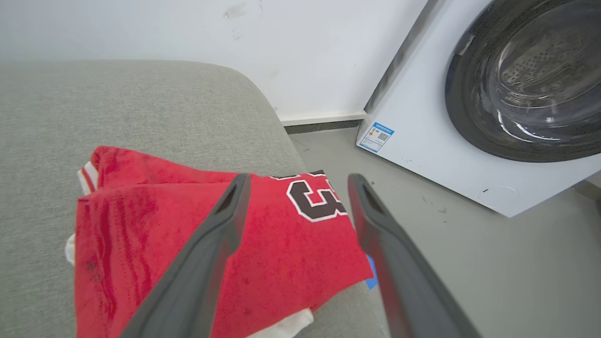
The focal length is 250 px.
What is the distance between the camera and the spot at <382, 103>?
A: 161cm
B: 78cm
B

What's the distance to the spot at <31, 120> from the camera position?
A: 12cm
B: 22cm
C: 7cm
B

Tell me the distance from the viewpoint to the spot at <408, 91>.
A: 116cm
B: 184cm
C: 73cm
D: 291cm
C

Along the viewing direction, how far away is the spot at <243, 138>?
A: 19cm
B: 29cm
B

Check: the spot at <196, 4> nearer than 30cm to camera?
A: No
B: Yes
A

